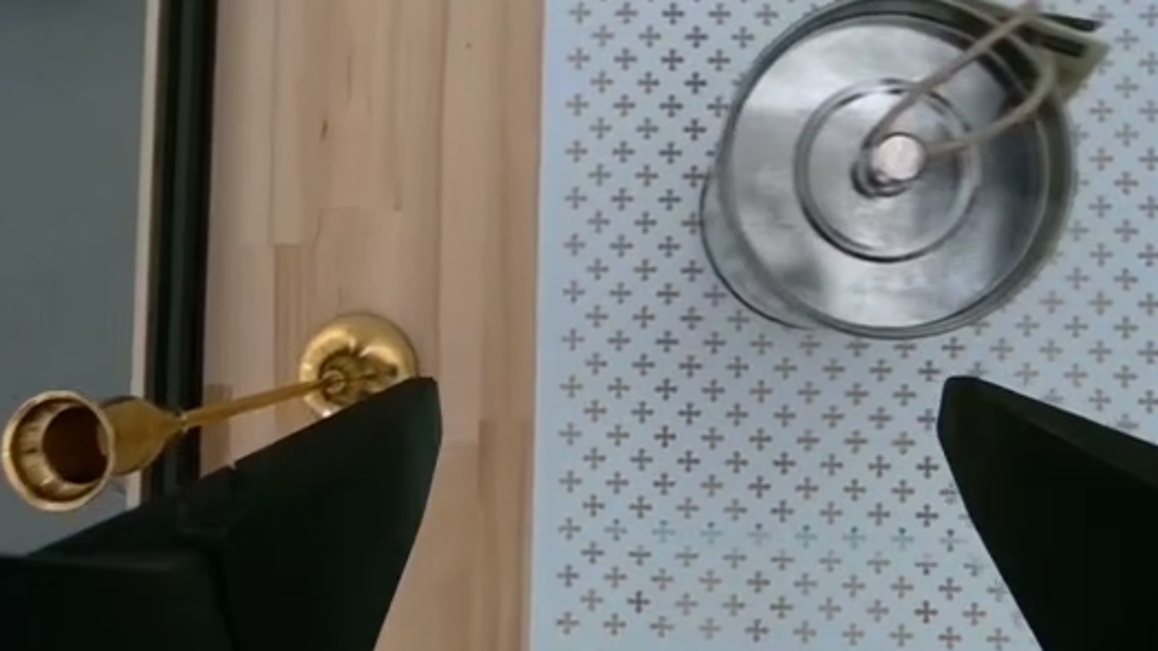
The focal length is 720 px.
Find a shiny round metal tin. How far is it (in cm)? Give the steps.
Location: (850, 252)
Opposite edges: (728, 115), (1061, 226)
Size in pixels = √((1061 - 728)² + (226 - 115)²) = 351 px
Real size ≈ 7.6 cm
Depth = focal length · real size / size in pixels = 720 · 7.6 / 351 = 15.6 cm
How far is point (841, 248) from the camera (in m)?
0.16
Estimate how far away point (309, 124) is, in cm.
39.2
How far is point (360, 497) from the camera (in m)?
0.08
